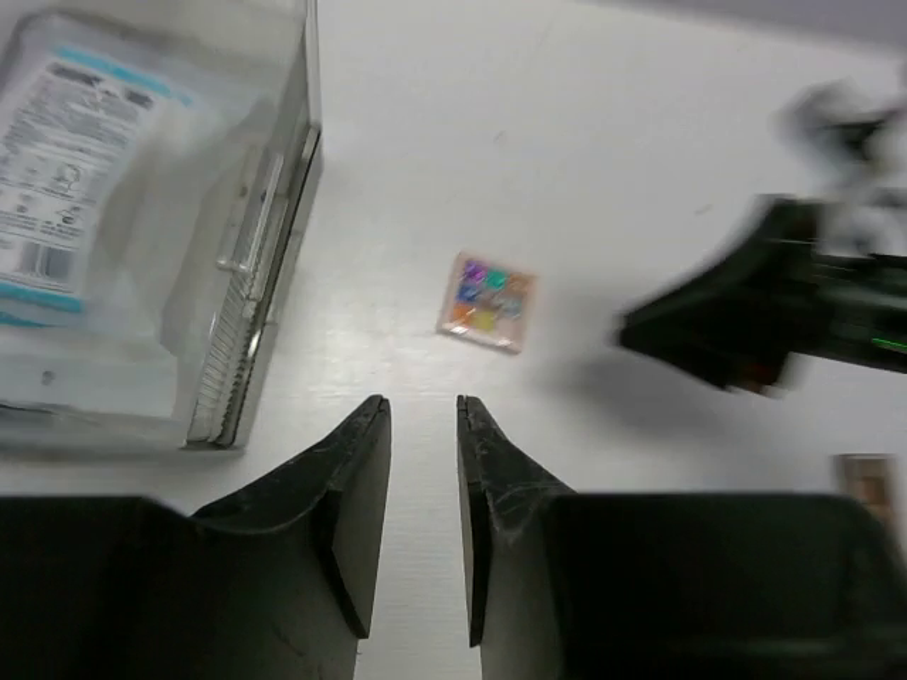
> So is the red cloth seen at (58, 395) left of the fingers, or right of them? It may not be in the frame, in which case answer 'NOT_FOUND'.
NOT_FOUND
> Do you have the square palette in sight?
yes
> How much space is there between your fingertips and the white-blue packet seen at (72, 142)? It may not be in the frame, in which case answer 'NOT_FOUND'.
209 millimeters
